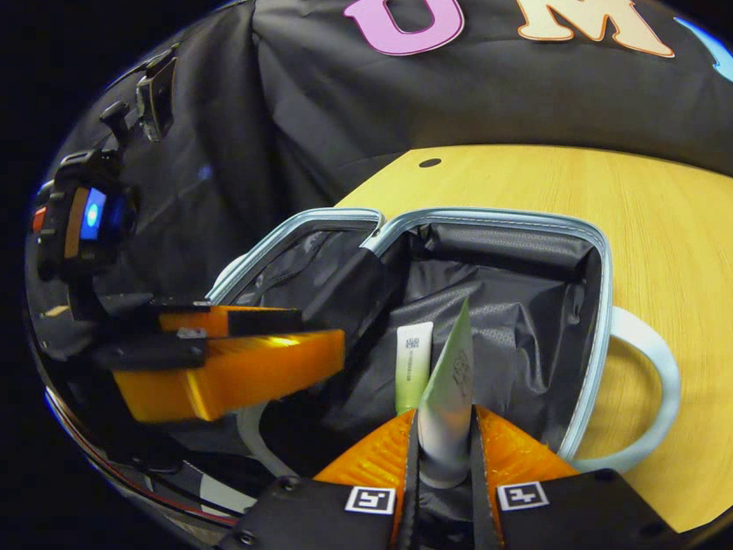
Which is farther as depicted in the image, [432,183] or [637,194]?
[432,183]

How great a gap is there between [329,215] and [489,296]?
287mm

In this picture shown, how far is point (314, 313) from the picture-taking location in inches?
10.42

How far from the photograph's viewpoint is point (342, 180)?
0.864 m

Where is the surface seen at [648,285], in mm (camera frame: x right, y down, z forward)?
(293, 6, 181)

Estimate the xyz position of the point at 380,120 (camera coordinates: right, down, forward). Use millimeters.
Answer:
(6, -483, 662)

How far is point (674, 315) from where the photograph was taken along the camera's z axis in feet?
0.466

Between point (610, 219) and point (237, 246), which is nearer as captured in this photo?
point (610, 219)

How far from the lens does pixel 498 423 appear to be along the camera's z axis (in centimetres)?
10.3

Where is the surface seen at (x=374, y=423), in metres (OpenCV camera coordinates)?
(-0.001, 0.154, 0.225)

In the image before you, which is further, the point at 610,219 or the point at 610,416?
the point at 610,219

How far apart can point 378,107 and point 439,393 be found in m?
0.773

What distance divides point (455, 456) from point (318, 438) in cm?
18.3

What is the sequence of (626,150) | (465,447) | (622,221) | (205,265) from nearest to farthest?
(465,447) → (622,221) → (626,150) → (205,265)

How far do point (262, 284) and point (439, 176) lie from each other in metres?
0.421

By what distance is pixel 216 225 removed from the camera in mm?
732

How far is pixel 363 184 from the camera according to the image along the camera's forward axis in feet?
2.216

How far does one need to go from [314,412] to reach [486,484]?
0.229 meters

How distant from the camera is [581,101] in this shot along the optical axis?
13.70 inches

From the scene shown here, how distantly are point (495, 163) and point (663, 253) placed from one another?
0.407m

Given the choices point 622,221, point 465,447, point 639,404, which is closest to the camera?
point 465,447

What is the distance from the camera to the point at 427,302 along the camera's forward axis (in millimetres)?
300

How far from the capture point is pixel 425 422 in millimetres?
94
